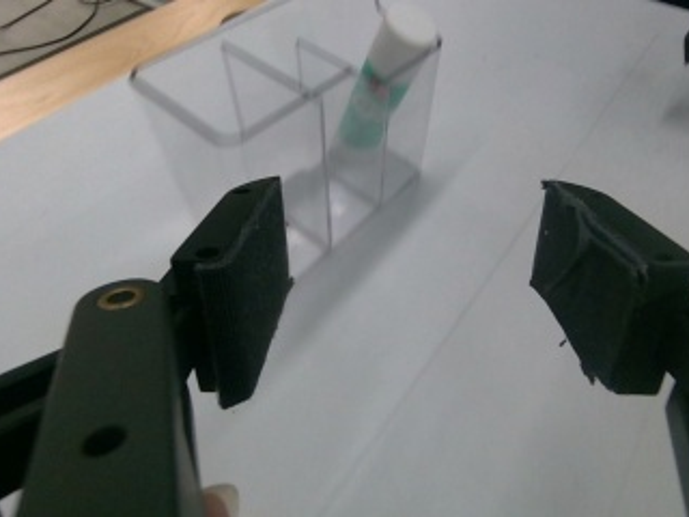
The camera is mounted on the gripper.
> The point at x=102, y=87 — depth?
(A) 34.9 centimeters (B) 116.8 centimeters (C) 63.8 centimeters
(A) 34.9 centimeters
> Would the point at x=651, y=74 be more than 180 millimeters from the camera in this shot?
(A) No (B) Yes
(B) Yes
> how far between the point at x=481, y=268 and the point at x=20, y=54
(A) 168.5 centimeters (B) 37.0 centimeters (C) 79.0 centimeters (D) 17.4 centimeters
(A) 168.5 centimeters
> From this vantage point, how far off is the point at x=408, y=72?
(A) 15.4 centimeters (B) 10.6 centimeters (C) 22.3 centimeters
(C) 22.3 centimeters
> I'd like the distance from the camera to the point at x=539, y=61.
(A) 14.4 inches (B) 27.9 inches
(A) 14.4 inches
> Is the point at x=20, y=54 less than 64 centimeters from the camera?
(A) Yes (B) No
(B) No
